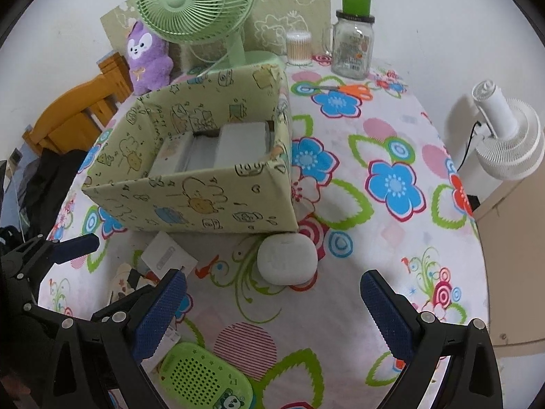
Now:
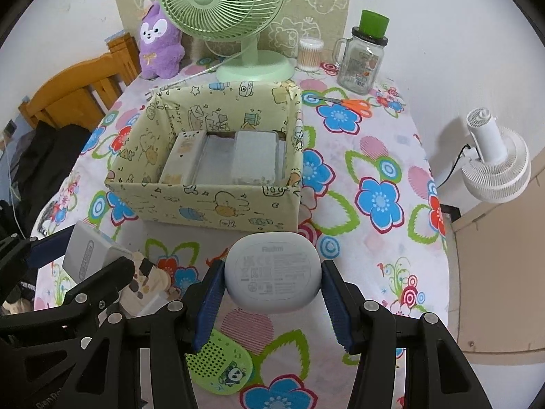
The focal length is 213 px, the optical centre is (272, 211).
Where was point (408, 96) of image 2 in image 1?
[409, 79]
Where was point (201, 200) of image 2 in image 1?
[171, 194]
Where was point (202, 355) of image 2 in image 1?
[193, 380]
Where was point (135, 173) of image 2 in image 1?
[115, 179]
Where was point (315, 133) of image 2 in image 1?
[312, 121]
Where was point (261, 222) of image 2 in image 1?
[249, 217]
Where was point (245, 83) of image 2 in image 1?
[224, 72]
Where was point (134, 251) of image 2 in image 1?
[121, 263]
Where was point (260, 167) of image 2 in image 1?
[247, 157]
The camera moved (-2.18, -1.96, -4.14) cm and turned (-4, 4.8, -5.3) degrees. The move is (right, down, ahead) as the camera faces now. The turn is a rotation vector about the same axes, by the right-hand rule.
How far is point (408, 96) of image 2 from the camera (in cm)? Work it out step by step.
In image 1: (409, 79)
Lens distortion: too large to triangulate
Depth ≈ 47.0 cm
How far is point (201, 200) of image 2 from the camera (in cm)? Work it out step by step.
In image 1: (171, 194)
Lens distortion: too large to triangulate
Depth ≈ 17.2 cm
